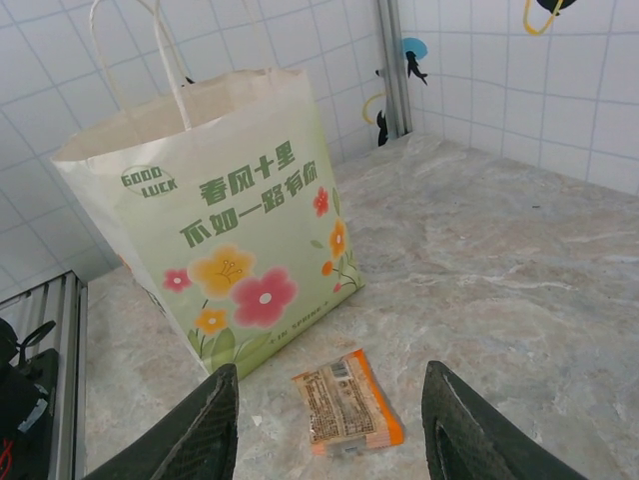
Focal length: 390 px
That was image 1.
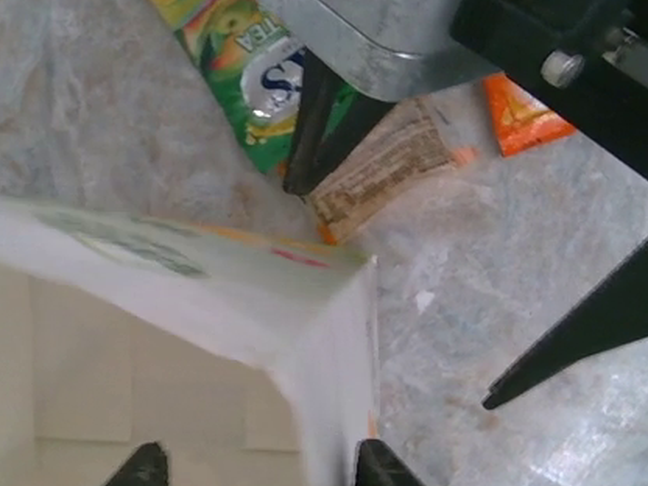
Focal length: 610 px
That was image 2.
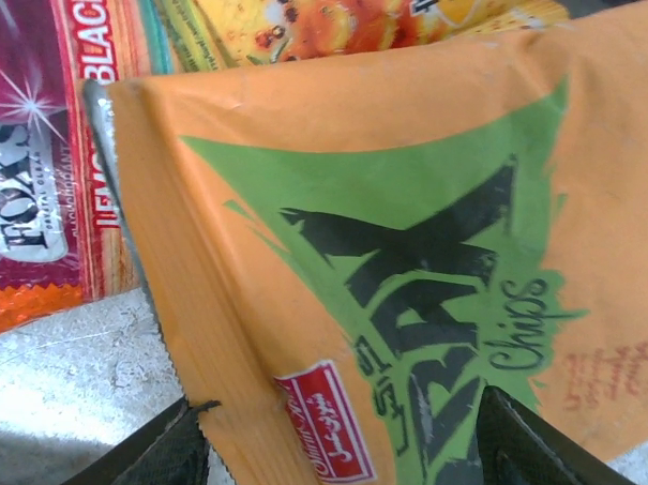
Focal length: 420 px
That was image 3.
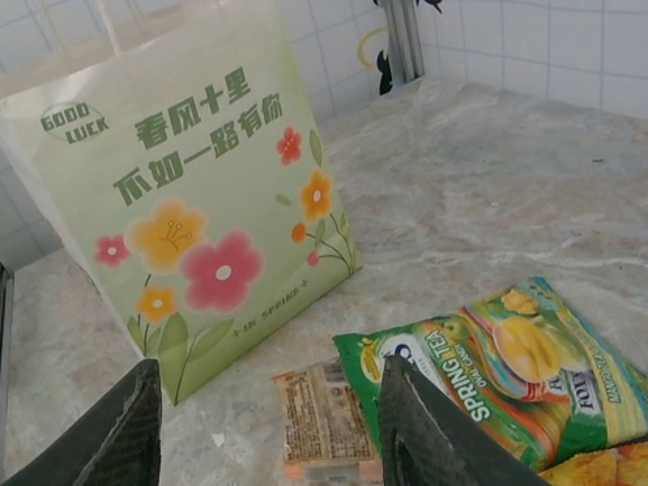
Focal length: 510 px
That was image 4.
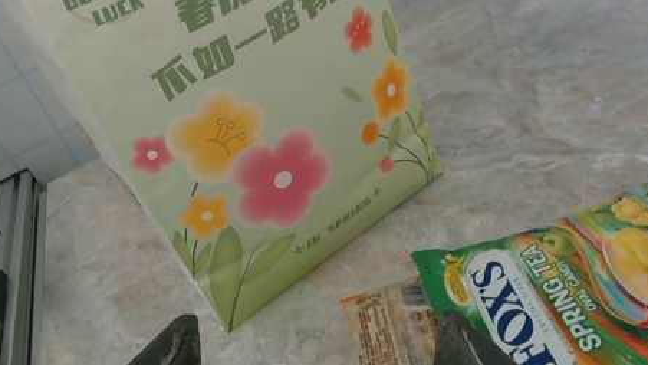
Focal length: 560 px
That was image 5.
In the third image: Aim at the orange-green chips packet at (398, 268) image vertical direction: up
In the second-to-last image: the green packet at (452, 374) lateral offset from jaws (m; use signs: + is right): 0.116
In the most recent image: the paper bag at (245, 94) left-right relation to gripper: left
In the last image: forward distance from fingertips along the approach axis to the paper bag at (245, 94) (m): 0.224
